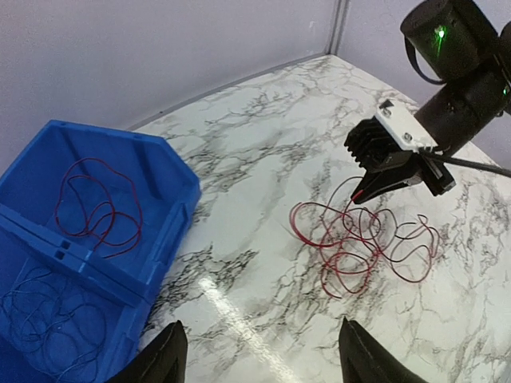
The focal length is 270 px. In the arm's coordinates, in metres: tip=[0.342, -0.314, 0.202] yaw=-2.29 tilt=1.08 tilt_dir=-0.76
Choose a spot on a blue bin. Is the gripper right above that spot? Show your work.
Blue bin: pixel (121, 283)
Going straight down, the gripper lands at: (251, 359)
Error right in the image ≈ -0.118 m
Error up in the image ≈ 0.052 m
Image right, in the arm's axes = (cos(yaw), sin(yaw)) = (cos(-2.29), sin(-2.29)) = (-0.659, -0.752)
Image up, in the arm's axes = (-sin(yaw), cos(yaw)) = (0.752, -0.659)
Move = error right · image right + error up · image up = -0.118 · (-0.659, -0.752) + 0.052 · (0.752, -0.659) = (0.117, 0.054) m
Target = tip + move = (0.342, -0.314) + (0.117, 0.054) = (0.459, -0.260) m
Length of the move = √(0.117² + 0.054²) = 0.129 m
Lined up (within 0.02 m)? 0.129 ≥ 0.02, so no
